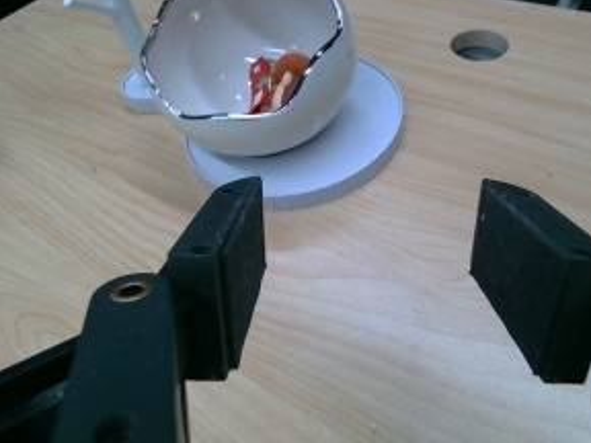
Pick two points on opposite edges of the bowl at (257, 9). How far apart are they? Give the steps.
True size ≈ 13.4 cm
Edge pixels: (142, 56), (353, 56)
Size in pixels = 353 − 142 = 211 px
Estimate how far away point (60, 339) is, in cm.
25.9
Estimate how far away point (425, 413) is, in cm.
21.2
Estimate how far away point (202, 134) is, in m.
0.271
